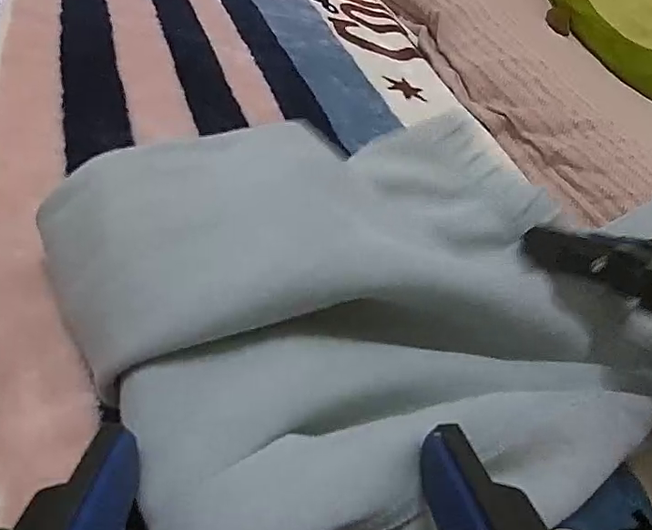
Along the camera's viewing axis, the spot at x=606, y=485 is 8.6 inches out.
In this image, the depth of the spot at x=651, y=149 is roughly 15.5 inches.
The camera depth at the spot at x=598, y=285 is 8.0 inches.
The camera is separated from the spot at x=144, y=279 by 5.9 inches.
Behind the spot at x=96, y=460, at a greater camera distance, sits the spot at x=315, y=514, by 0.8 inches.
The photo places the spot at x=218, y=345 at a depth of 5.9 inches.
